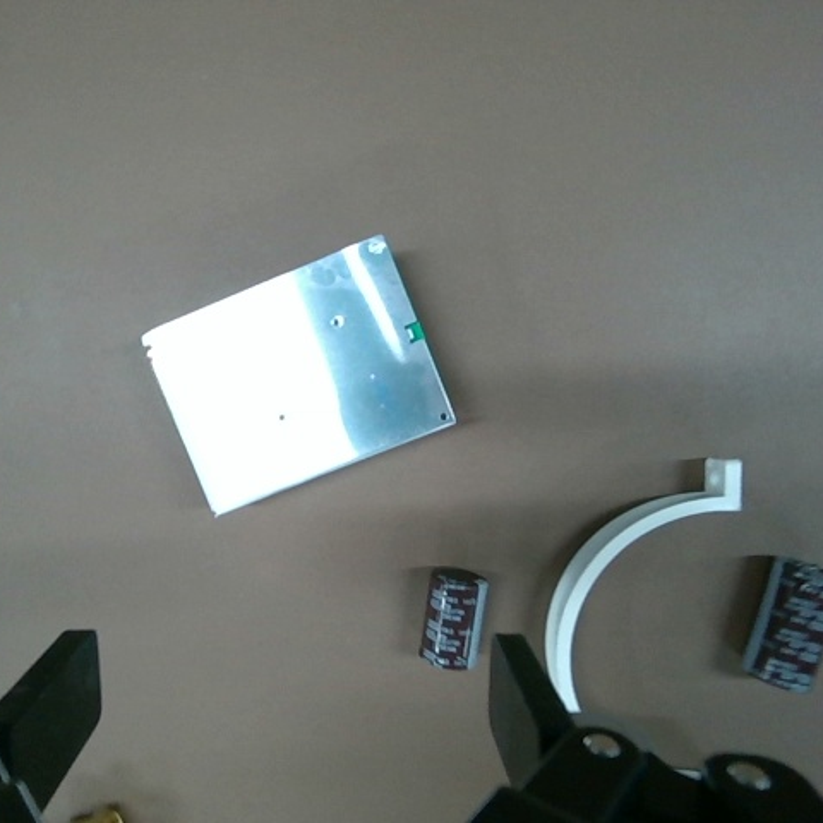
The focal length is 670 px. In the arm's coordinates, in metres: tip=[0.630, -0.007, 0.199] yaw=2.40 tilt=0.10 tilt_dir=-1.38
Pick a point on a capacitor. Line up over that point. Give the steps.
Capacitor: pixel (458, 590)
Going straight down, the gripper lands at: (349, 521)
Gap right in the picture ≈ 0.057 m
Gap up in the picture ≈ -0.031 m
Picture right, in the arm's axes = (cos(yaw), sin(yaw)) = (cos(2.40), sin(2.40)) = (-0.737, 0.675)
Picture up, in the arm's axes = (-sin(yaw), cos(yaw)) = (-0.675, -0.737)
Move = gap right · picture right + gap up · picture up = 0.057 · (-0.737, 0.675) + (-0.031) · (-0.675, -0.737) = (-0.021, 0.061) m
New position = tip + move = (0.630, -0.007) + (-0.021, 0.061) = (0.609, 0.054) m
Distance to move = √((-0.021)² + 0.061²) = 0.065 m
Already lined up (within 0.02 m)? 0.065 ≥ 0.02, so no
